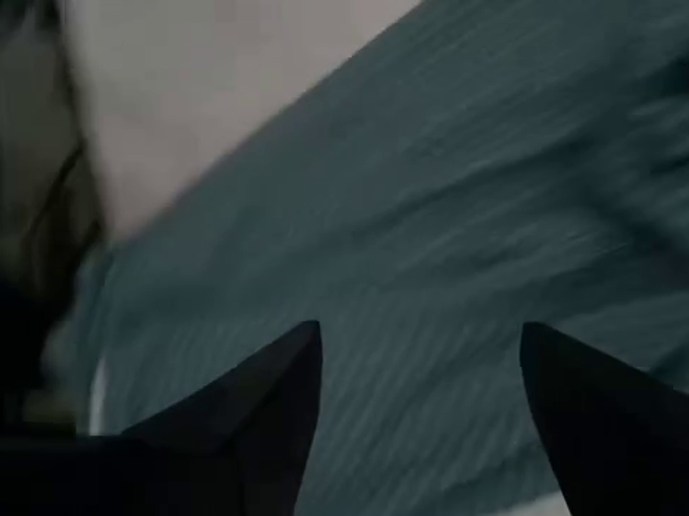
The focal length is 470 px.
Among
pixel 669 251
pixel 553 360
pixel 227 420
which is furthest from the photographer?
pixel 669 251

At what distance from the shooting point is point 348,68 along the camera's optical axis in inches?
9.94

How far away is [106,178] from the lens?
345mm

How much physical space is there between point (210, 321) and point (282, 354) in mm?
206

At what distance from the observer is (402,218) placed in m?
0.225

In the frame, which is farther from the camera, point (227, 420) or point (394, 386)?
point (394, 386)

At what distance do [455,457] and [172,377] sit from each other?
0.176m

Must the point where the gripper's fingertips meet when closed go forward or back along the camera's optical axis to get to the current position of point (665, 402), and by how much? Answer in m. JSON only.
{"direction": "back", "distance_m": 0.044}

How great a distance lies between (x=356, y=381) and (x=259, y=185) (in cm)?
12.5

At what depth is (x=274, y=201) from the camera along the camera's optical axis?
265 millimetres

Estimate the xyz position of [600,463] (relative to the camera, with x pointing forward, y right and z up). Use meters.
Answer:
(0.071, 0.041, -0.033)

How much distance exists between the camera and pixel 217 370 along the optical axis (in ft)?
0.887

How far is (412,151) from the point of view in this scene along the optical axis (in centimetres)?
22.7

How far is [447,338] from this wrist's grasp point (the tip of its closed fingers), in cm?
10.3

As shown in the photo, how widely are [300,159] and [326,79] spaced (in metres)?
0.047

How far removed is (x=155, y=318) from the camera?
0.302m

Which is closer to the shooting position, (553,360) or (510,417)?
(553,360)

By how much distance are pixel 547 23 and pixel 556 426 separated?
0.186m

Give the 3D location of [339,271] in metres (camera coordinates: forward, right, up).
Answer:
(0.238, -0.002, -0.007)

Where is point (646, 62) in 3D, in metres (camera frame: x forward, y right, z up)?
(0.178, 0.122, 0.079)

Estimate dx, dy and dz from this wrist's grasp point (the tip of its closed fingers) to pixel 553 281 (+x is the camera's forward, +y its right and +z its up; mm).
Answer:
(80, 69, 9)

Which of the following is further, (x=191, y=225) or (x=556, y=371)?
(x=191, y=225)

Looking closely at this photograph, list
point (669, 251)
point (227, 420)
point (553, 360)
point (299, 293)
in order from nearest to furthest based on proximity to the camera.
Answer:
point (227, 420) < point (553, 360) < point (669, 251) < point (299, 293)

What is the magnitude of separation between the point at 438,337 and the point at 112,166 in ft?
0.879

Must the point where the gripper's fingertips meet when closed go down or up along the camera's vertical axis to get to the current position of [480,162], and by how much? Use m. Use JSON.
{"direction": "up", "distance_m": 0.063}

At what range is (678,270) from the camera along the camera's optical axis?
16.7 cm

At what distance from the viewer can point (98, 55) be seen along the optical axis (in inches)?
14.38
